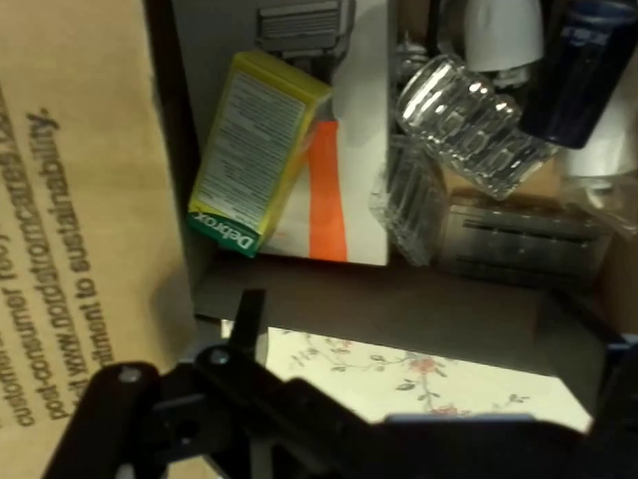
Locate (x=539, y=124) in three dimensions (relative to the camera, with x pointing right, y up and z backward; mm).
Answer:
(103, 54, -237)

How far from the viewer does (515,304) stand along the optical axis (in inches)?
11.53

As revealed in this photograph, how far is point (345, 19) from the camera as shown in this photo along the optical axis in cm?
23.9

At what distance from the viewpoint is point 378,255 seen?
29.6cm

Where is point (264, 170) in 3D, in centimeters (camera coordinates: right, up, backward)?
(-2.8, 3.5, -26.0)

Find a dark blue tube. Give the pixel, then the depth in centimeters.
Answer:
(585,74), 22.4 centimeters

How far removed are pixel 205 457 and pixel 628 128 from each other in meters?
0.244

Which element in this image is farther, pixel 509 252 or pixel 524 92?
pixel 509 252

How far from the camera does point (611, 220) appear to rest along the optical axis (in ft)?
0.901

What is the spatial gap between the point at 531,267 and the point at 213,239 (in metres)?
0.199

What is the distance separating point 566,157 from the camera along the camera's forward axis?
266 mm

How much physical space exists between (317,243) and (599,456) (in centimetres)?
23.2

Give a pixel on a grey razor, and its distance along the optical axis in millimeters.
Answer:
(308,29), 246 millimeters

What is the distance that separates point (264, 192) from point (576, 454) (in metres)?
0.207

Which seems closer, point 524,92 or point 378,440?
point 378,440

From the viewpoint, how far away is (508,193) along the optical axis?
29.3 centimetres

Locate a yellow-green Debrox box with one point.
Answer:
[257, 152]

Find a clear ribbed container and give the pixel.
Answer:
(471,125)

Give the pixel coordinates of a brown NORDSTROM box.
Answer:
(27, 197)

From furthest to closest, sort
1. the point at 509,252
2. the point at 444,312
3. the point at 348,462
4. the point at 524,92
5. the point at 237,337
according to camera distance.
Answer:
the point at 509,252, the point at 444,312, the point at 524,92, the point at 237,337, the point at 348,462

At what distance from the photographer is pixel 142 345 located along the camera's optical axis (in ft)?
0.438

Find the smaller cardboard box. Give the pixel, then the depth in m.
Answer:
(376, 281), 0.304 m

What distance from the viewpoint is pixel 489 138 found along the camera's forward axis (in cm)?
27.4
